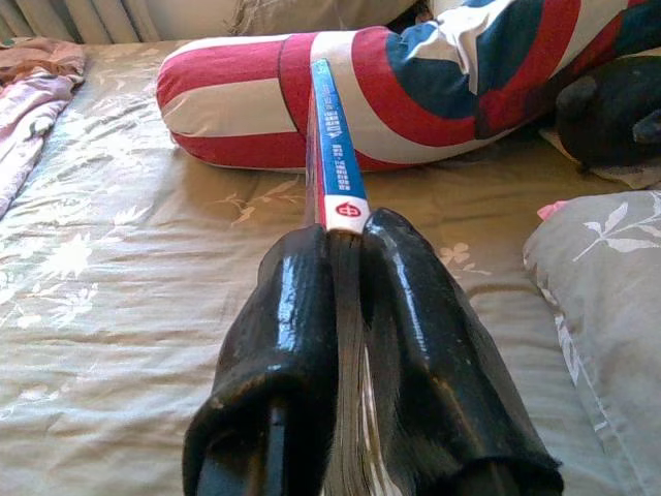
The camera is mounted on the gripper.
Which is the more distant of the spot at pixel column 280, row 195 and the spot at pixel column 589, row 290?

spot at pixel column 280, row 195

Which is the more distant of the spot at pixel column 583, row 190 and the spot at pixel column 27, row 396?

spot at pixel column 583, row 190

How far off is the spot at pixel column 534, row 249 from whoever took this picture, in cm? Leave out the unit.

49.7

